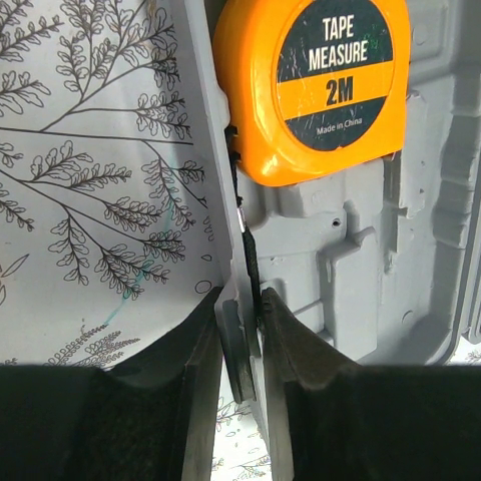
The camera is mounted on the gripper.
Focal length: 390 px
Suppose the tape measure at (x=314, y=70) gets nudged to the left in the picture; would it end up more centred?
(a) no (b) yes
(b)
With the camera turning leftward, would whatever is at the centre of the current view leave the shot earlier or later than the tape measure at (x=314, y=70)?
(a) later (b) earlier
(a)
